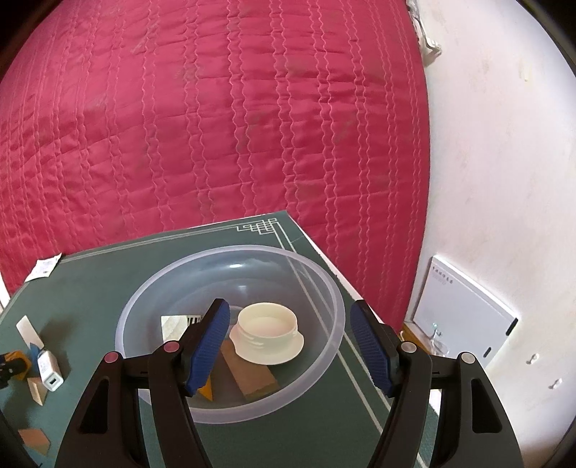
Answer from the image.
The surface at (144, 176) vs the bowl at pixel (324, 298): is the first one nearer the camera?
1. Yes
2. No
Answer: 2
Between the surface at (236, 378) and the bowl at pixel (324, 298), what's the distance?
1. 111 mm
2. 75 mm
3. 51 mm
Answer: 1
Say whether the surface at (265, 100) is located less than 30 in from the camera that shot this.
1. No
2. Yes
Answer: 2
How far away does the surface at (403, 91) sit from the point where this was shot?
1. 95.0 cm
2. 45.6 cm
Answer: 2
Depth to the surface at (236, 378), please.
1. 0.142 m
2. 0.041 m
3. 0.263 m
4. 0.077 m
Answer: 1
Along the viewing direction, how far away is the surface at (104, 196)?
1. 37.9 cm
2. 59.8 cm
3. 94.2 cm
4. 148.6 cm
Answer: 1
